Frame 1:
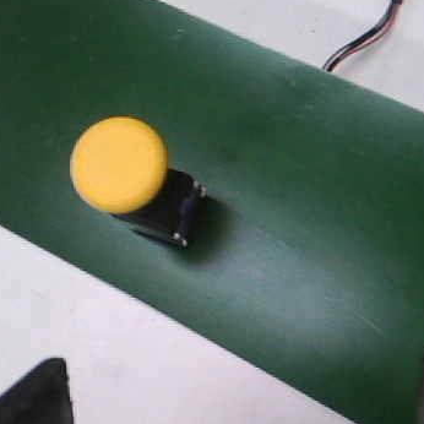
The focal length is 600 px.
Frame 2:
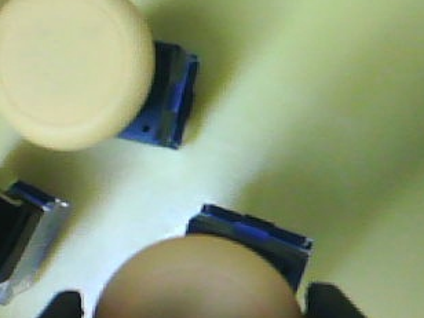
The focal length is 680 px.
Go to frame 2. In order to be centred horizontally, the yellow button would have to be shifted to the right.
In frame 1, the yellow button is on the left.
